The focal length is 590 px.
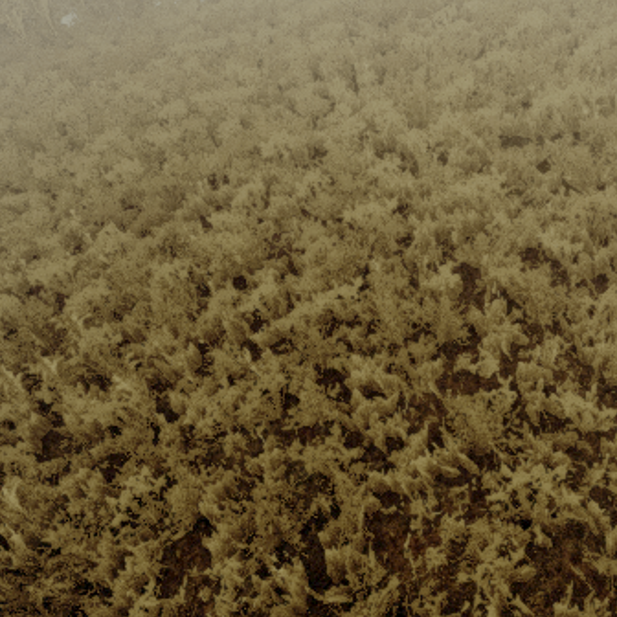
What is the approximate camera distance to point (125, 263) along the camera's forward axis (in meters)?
7.41

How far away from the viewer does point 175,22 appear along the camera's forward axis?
1392 cm

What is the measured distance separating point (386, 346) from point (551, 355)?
5.07 feet

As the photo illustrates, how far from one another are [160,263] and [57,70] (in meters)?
9.18

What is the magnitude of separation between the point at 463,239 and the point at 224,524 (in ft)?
13.0

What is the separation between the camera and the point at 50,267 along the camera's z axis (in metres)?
7.78

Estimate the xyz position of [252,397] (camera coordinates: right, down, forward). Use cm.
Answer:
(-51, 79, 568)

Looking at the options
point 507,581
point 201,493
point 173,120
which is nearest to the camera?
point 507,581

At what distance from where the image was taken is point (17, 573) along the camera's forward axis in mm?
5847

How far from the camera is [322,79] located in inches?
418

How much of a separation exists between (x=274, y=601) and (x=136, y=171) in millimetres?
6732

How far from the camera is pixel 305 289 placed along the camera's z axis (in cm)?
662

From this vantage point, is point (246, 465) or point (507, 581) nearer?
point (507, 581)

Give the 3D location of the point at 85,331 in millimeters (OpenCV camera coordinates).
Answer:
(-2429, 204, 6659)

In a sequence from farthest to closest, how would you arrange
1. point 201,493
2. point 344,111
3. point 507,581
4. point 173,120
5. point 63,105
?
point 63,105, point 173,120, point 344,111, point 201,493, point 507,581

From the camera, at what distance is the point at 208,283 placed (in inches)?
277

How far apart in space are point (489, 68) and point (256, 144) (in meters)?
3.86

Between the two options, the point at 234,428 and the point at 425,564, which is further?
the point at 234,428

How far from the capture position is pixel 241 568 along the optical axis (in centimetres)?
509

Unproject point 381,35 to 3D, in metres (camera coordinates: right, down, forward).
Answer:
(1.41, -5.28, 10.68)

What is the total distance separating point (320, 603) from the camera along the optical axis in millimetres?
4887

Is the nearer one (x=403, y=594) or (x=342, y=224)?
(x=403, y=594)

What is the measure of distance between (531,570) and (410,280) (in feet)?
10.7
